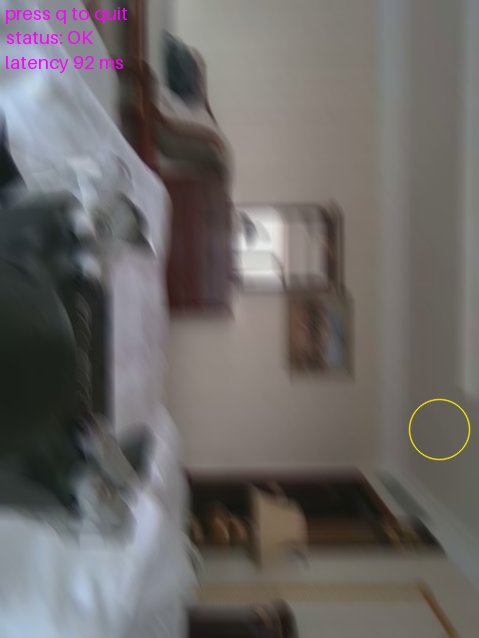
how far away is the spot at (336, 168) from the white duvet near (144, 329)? 300 cm
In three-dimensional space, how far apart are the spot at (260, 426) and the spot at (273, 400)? 28 cm
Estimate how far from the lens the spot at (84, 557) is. 37 cm
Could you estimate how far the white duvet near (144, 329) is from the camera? 130 cm
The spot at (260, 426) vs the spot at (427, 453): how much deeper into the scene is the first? 49 cm
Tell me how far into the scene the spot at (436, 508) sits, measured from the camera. 302 cm
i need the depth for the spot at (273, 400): 373 cm
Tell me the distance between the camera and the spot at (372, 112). 359 cm
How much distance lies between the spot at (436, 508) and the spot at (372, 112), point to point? 344 cm
